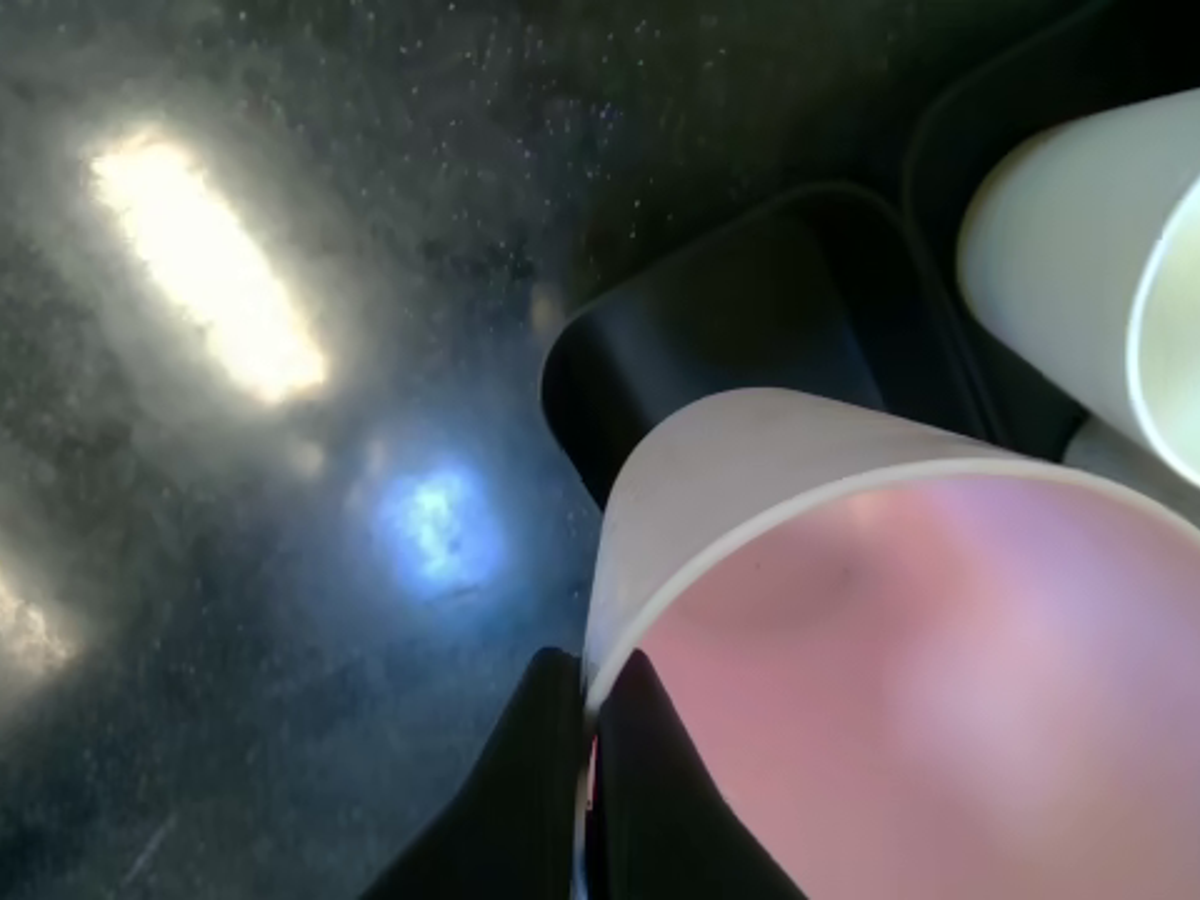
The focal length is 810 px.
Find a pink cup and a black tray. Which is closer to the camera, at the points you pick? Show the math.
Pink cup: at (971, 658), depth ≈ 12.8 cm
Black tray: at (798, 303), depth ≈ 21.8 cm
Depths: 12.8 < 21.8
Closer to the camera: pink cup
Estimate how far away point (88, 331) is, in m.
0.210
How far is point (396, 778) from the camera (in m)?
0.264
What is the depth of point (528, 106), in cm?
20.0
